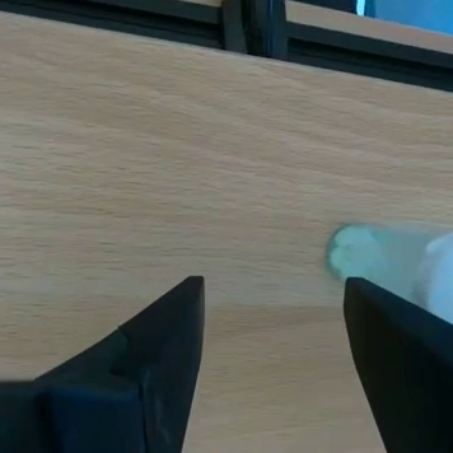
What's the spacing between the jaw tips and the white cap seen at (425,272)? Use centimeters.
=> 3.6 centimeters
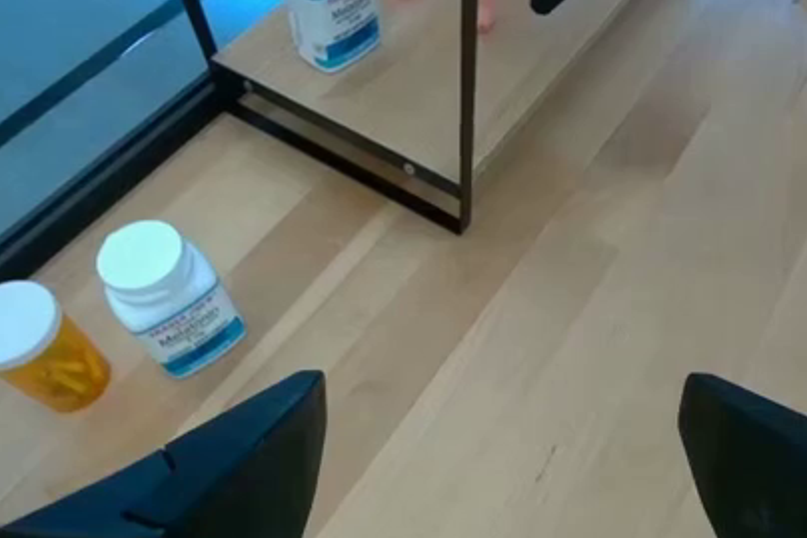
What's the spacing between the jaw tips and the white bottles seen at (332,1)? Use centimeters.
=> 33.5 centimeters
